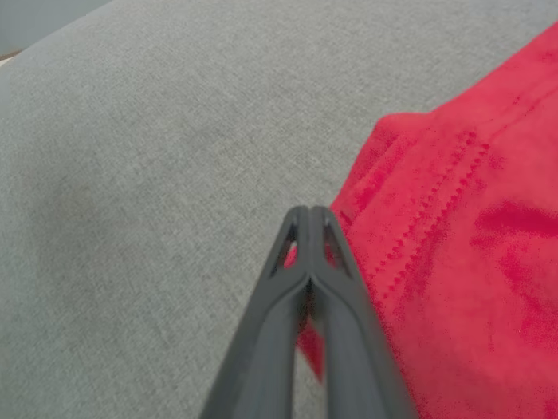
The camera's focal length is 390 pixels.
From where the picture was taken, the point at x=120, y=413 is about 0.152 metres away.
The camera's distance to the point at x=140, y=410 is greater than its distance to the point at x=426, y=190 by 0.052 metres.
Relative to the camera, the point at x=82, y=291 sits at a depth of 0.188 metres.
From the camera, the point at x=460, y=1 is more distant than the point at x=45, y=372 by 0.087 metres.
The image puts the point at x=423, y=54 at a depth of 0.223 metres.
